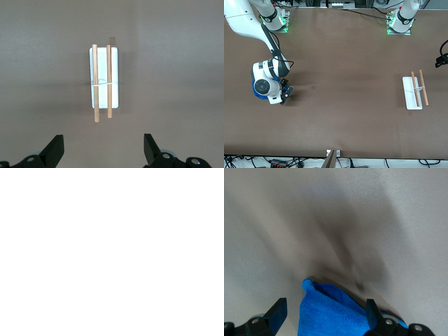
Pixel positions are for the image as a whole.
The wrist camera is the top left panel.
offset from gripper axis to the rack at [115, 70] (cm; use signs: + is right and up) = (1.8, 8.8)
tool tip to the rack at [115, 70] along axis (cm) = 36.6
